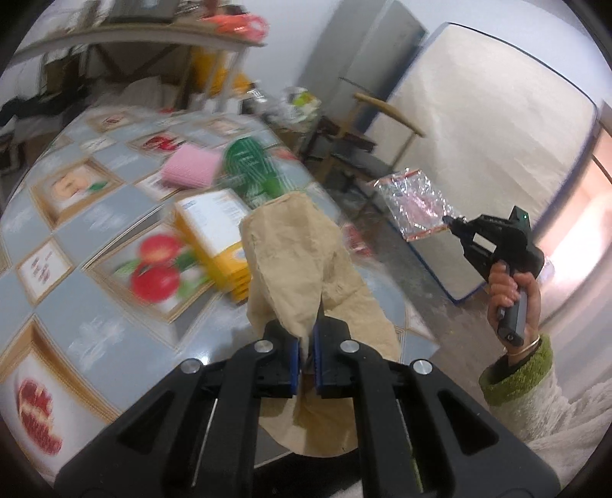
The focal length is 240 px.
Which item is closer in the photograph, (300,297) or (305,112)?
(300,297)

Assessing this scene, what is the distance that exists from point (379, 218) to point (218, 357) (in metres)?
1.628

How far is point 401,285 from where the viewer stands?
118.6 cm

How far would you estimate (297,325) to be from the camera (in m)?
0.093

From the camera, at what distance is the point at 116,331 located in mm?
134

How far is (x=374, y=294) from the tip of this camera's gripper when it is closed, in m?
0.190

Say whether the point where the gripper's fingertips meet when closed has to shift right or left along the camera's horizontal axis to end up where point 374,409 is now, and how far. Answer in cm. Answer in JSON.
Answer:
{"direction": "right", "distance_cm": 1.8}

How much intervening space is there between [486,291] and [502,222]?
2.017m

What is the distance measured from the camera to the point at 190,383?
0.057 meters

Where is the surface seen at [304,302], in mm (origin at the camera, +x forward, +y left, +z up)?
(100, 1, -25)

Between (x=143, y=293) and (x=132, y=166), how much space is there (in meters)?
0.234

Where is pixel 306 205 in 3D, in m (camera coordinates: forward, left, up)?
(0.125, 0.001, 0.020)

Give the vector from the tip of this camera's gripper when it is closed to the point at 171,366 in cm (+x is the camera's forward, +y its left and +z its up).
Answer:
(1.1, 10.5, -6.0)

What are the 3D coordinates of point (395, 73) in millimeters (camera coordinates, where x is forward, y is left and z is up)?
(1509, -745, 1441)

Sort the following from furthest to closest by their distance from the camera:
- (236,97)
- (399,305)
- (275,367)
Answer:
(236,97)
(399,305)
(275,367)

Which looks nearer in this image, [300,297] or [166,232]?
[300,297]

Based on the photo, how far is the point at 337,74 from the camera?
1.479m

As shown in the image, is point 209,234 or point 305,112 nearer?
point 209,234

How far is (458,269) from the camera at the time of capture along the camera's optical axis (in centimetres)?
127.7

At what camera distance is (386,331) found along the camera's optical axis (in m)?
0.114

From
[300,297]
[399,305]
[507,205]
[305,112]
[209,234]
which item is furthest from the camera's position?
[305,112]

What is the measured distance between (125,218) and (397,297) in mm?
368

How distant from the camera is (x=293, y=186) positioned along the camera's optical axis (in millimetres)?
421

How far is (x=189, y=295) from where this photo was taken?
0.637ft

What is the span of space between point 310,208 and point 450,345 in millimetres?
1281

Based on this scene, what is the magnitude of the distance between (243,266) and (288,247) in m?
0.107

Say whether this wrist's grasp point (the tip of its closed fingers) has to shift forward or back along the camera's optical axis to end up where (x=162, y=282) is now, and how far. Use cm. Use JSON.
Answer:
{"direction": "forward", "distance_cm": 5.8}
